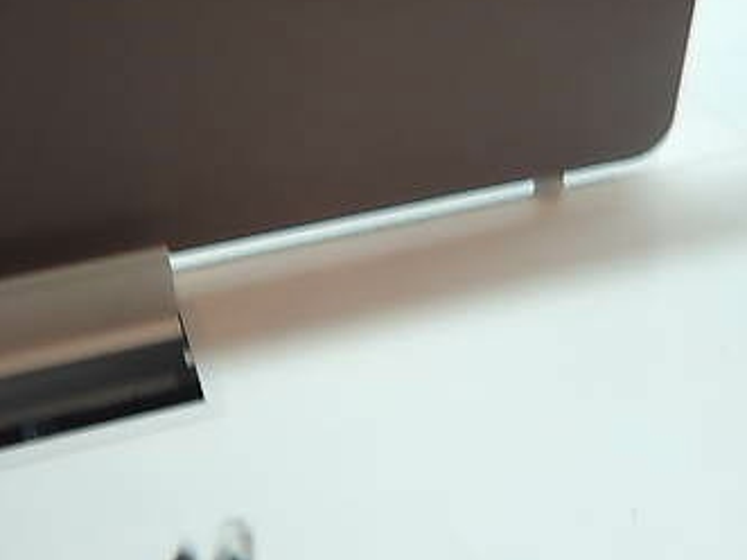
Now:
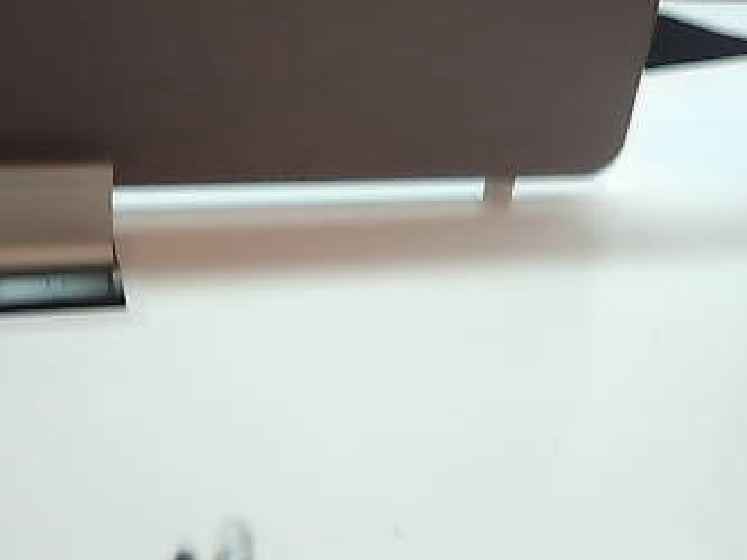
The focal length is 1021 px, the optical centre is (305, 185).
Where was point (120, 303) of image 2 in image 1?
[196, 394]
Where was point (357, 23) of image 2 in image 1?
[387, 64]
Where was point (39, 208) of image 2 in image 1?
[101, 297]
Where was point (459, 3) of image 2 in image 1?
[489, 24]
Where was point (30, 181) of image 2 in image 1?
[88, 275]
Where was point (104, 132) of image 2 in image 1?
[151, 208]
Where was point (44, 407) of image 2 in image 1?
[141, 539]
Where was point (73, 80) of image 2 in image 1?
[113, 169]
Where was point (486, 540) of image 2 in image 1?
out of view
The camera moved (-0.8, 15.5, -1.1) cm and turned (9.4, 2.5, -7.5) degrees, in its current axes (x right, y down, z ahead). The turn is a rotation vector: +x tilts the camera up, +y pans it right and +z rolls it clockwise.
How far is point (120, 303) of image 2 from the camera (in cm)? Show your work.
In image 1: (196, 394)
Lens distortion: small
Corrected for the turn = (196, 394) rotated by (-9.4, -2.5, 7.5) degrees = (105, 557)
Shift in y = 557 - 303 = 254 px
Pixels from centre = 557 - 185 = 372 px
Depth = (focal length · move down - pixels from centre · move ahead) / shift = (1021 · 15.5 - 372 · (-1.1)) / 254 = (15825.5 - (-409.2)) / 254 = 16234.7 / 254 = 63.9 cm
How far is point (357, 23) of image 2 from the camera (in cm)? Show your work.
In image 1: (387, 64)
Lens distortion: small
Corrected for the turn = (387, 64) rotated by (-9.4, -2.5, 7.5) degrees = (346, 240)
Shift in y = 240 - 23 = 217 px
Pixels from centre = 240 - 185 = 55 px
Depth = (focal length · move down - pixels from centre · move ahead) / shift = (1021 · 15.5 - 55 · (-1.1)) / 217 = (15825.5 - (-60.5)) / 217 = 15886 / 217 = 73.2 cm
